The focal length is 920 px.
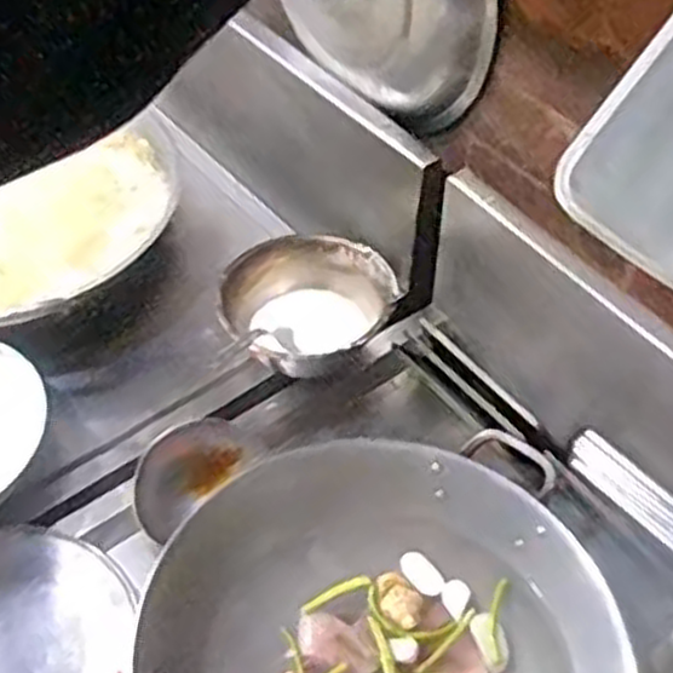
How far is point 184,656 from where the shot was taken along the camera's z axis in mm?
677

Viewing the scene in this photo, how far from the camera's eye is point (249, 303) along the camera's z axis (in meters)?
0.982

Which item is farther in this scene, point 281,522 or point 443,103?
point 443,103

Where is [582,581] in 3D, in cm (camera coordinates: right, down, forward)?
(19.6, 19.6, 73.2)

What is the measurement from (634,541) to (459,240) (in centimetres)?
33.4

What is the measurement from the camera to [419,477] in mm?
779

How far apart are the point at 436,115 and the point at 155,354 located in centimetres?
38.3

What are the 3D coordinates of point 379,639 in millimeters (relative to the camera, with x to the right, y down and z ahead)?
(34, 243, 729)

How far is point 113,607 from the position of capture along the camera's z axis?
790 mm

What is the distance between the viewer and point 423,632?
732mm

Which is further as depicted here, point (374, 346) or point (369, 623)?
point (374, 346)

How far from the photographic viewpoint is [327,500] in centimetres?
77.1

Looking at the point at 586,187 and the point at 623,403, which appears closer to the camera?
the point at 586,187

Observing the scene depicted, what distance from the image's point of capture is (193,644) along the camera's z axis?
27.00 inches

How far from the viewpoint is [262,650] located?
0.712 m

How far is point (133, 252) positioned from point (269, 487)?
31.9 centimetres

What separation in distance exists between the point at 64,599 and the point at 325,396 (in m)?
0.324

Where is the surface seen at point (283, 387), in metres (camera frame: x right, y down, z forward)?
(-0.055, 0.053, 0.949)

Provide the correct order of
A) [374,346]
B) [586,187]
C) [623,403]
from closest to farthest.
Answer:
[586,187]
[623,403]
[374,346]

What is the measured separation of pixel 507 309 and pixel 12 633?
0.552 metres

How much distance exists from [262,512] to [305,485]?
43mm

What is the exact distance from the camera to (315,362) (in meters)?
0.889

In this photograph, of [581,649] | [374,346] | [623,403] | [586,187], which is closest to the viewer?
[586,187]
